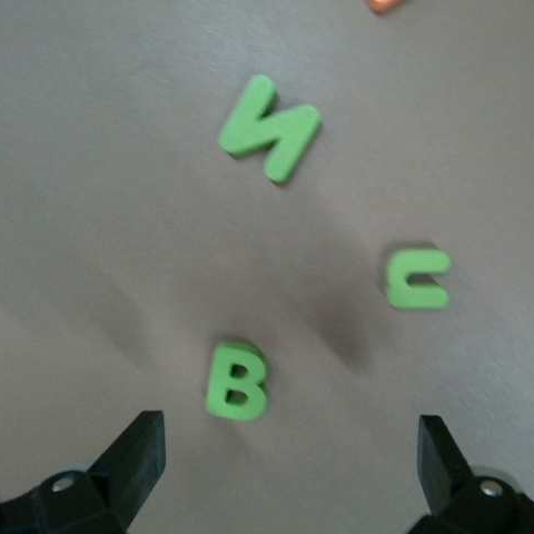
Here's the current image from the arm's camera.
Input: Q: lateral offset of the green letter seen at column 235, row 388 from the end effector's fingertips. (in centimetres) Use signs: + is right.
Output: -2.6
Input: Along the approach vector, what's the offset from the TCP to the green letter seen at column 235, row 388? (in centimetres)
Output: 2.1
Input: How far above or below the gripper's pointing line does the green letter seen at column 235, row 388 sit in the in-hand camera? (in centimetres) Positive means up.
Output: +1.0
